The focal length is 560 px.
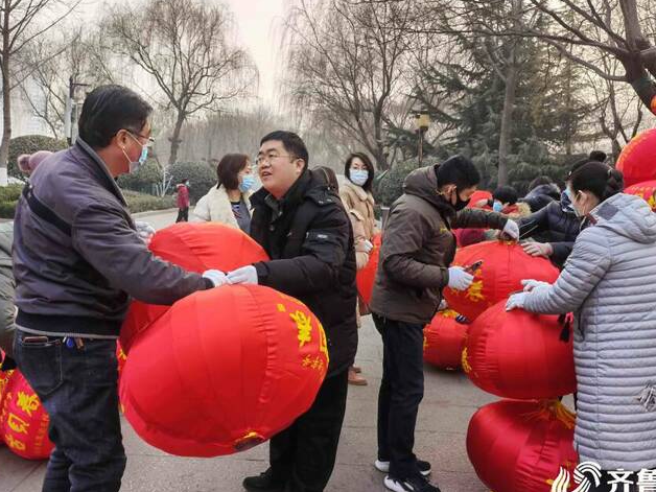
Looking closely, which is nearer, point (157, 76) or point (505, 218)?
point (505, 218)

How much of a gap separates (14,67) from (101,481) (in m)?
33.5

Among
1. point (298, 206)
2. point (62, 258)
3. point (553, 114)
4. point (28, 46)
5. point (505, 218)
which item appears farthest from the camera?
point (28, 46)

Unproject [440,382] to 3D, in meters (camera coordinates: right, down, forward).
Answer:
(1.01, 1.23, 5.00)

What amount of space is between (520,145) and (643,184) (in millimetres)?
15627

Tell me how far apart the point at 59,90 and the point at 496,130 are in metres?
26.2

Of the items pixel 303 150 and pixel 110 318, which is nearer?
pixel 110 318

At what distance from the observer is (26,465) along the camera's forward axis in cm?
330

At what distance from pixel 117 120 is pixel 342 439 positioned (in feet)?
8.95

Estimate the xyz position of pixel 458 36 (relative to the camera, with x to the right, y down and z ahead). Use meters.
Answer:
(2.11, -3.40, 8.96)

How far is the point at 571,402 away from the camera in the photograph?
14.7 ft

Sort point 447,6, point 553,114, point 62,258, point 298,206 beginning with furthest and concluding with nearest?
1. point 553,114
2. point 447,6
3. point 298,206
4. point 62,258

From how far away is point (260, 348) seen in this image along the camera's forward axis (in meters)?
1.74

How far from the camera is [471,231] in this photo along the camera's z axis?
5438 mm

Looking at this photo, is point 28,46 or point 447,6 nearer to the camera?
point 447,6

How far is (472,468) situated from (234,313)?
2.37m

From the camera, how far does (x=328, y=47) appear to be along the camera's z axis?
67.9ft

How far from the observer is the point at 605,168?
7.90ft

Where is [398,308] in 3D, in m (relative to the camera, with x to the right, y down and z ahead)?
(0.39, 0.34, 3.05)

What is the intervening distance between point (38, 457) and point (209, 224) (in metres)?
2.03

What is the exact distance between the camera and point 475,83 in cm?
2039

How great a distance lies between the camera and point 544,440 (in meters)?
2.70

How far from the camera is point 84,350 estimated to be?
6.45 ft
